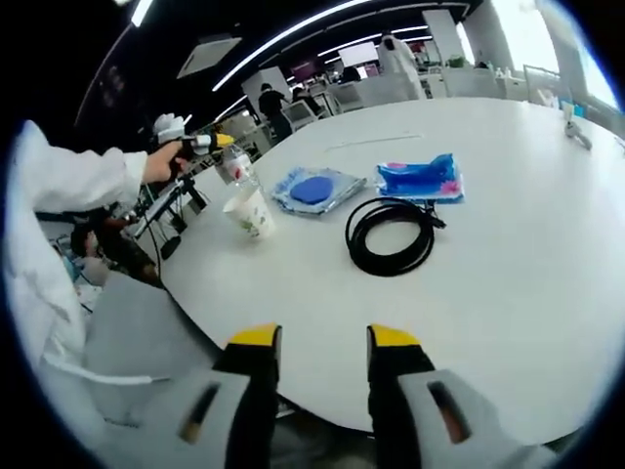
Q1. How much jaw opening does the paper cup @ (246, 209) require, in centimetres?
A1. 6.0 centimetres

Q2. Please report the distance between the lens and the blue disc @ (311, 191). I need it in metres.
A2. 0.393 metres

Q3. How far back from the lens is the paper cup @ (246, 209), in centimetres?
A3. 30.9 centimetres

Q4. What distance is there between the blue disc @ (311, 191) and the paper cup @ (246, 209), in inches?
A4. 5.4 inches

